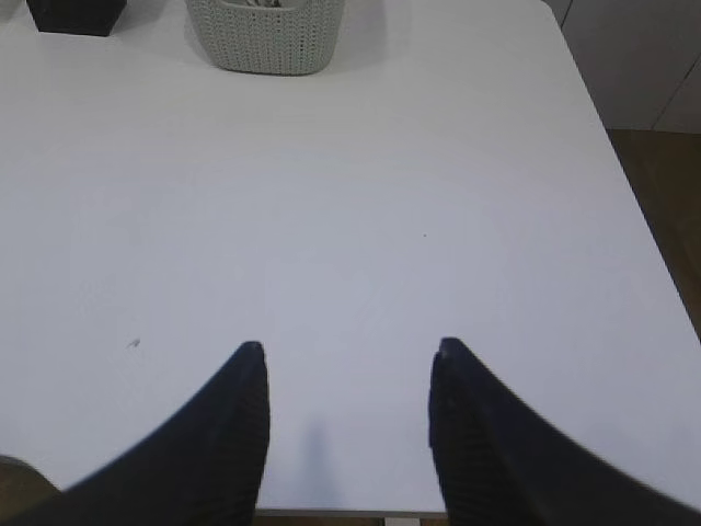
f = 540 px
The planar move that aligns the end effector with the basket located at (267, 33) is 6.4 centimetres to the left and 4.3 centimetres up.
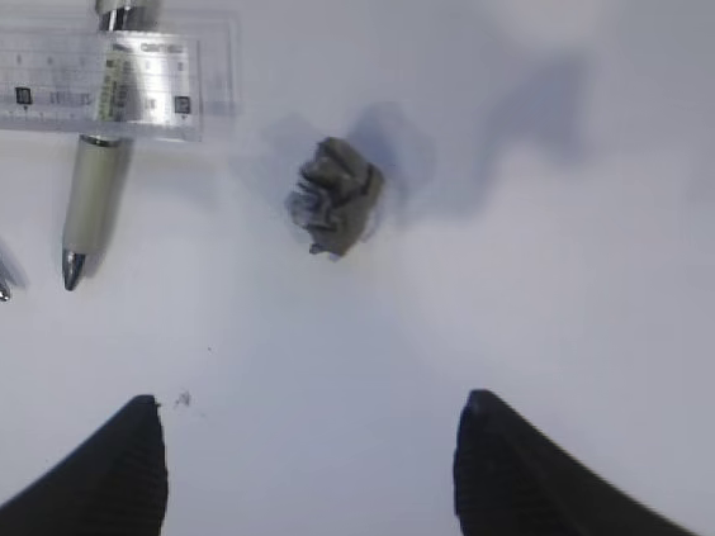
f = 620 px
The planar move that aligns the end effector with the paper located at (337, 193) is 1.0 centimetres to the right and 2.5 centimetres up.
